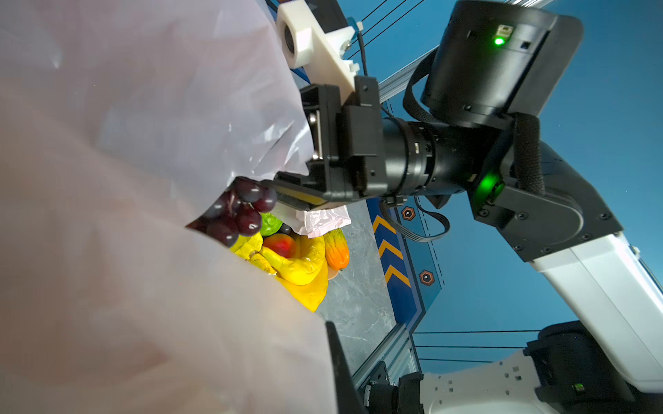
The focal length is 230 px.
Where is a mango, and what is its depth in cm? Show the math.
Pixel: (282, 244)
Edges: (268, 236), (295, 251)
Apparent size = sqrt((295 - 268)^2 + (251 - 236)^2) = 31 px
True size ≈ 4.3 cm
Depth = focal length * true size / apparent size = 230 * 4.3 / 31 = 31.9 cm
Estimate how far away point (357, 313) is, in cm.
55.4
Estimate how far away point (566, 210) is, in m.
0.139
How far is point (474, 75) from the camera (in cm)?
13.6
